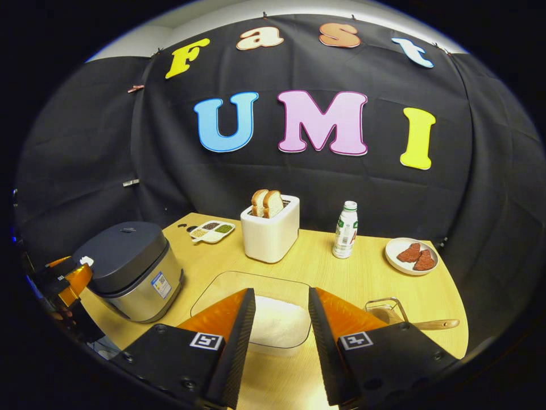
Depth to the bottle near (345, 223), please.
50.8 centimetres, roughly.
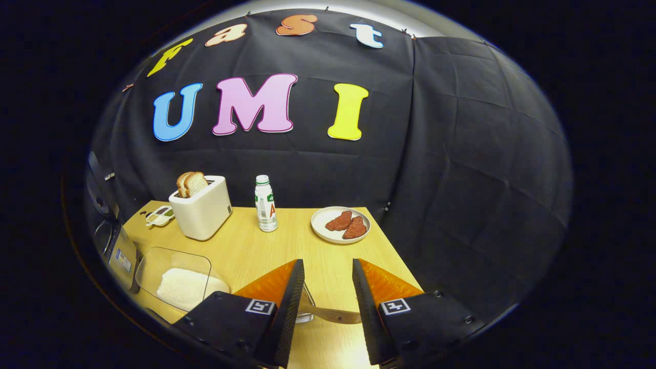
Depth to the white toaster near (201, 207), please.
37.6 centimetres, roughly.
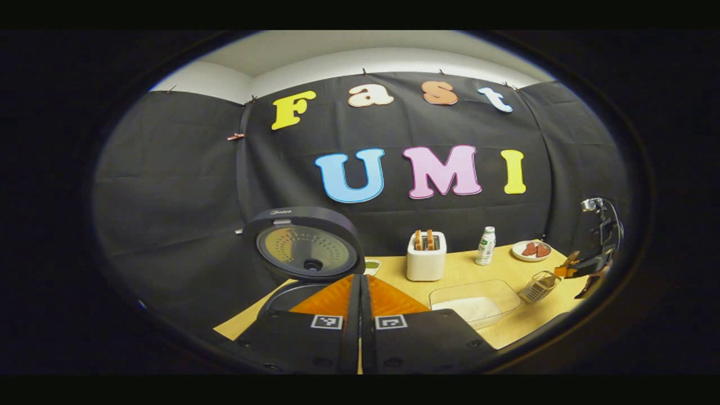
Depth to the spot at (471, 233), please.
76.4 centimetres, roughly.
